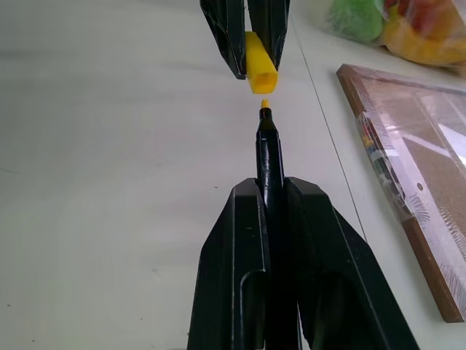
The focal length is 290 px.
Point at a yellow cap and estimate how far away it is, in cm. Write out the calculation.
Pixel: (263, 74)
Edge pixels: (246, 63), (271, 62)
Span in the image = √((271 − 246)² + (63 − 62)²) = 25 px
Physical span ≈ 1.0 cm
Depth = focal length × physical span / span in the image = 290 × 1.0 / 25 = 11.6 cm
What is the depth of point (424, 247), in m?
0.269
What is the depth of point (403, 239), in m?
0.283
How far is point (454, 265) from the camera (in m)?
0.274
